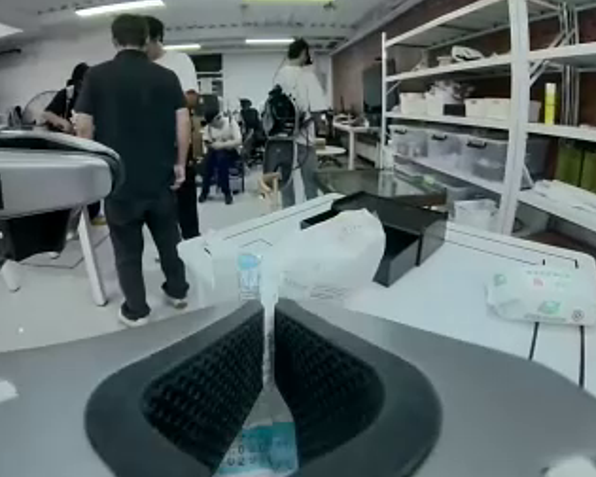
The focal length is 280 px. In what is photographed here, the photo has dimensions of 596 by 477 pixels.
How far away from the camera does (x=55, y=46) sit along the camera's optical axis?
3.18 m

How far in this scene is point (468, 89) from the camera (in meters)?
2.16

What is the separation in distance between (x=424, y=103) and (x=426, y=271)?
2561 mm

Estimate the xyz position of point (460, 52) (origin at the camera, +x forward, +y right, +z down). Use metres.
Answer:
(1.898, 1.426, -1.463)

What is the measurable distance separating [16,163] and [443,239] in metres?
0.74

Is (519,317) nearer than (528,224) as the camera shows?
Yes

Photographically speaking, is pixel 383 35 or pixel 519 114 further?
pixel 383 35

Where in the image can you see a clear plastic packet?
(320, 250)

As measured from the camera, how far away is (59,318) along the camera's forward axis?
1.40 meters

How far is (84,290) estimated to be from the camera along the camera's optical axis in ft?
5.44

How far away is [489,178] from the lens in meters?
1.85

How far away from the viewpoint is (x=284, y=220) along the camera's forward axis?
0.81 meters

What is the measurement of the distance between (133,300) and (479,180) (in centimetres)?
234.2

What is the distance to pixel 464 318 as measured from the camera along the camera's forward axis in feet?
1.47

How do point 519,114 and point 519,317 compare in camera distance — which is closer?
point 519,317

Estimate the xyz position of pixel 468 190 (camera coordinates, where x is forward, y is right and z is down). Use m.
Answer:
(2.192, 1.411, -0.334)

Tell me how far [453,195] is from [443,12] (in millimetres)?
2331

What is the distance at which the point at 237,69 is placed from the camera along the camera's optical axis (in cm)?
465.9
